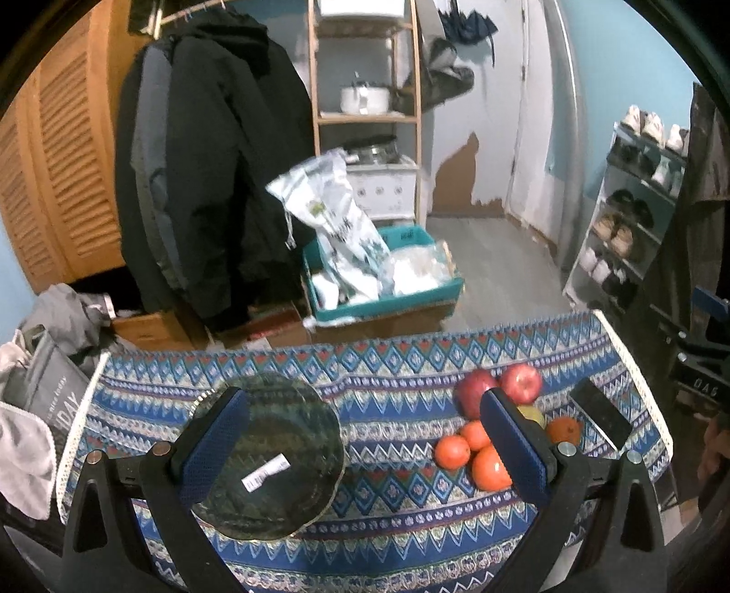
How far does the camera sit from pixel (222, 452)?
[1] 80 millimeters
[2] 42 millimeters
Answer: 1
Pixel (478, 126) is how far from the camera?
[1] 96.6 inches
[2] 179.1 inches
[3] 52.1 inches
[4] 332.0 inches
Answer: 3
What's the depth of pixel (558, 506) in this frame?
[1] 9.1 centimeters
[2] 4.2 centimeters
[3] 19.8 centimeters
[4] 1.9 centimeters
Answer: 2
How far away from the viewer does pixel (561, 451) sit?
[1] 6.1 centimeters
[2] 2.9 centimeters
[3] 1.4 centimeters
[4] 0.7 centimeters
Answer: 1
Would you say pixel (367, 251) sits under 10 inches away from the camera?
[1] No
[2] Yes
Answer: 1
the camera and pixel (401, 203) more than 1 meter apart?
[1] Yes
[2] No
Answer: 2
